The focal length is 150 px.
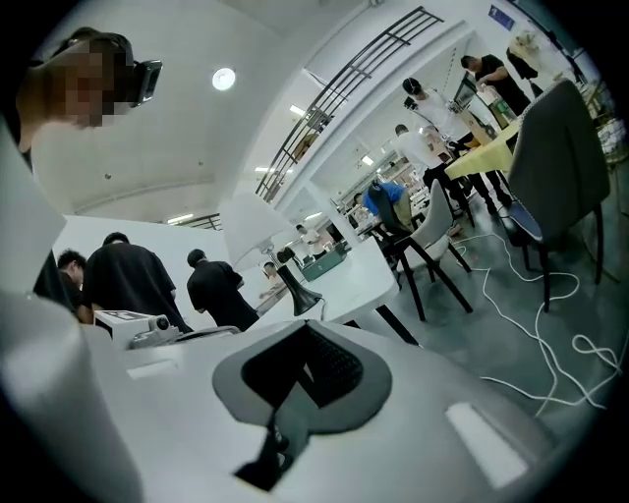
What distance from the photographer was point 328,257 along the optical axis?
765 millimetres

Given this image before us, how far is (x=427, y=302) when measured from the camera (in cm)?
107.4

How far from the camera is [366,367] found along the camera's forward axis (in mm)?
53

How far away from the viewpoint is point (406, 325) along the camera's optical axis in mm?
1000

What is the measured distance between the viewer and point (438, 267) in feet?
2.434

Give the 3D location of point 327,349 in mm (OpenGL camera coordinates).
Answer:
(8, -61, -79)

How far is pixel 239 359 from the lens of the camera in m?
0.056

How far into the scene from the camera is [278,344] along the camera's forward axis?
2.92 inches

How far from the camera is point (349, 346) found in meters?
0.070

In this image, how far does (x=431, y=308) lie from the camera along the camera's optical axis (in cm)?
96.8
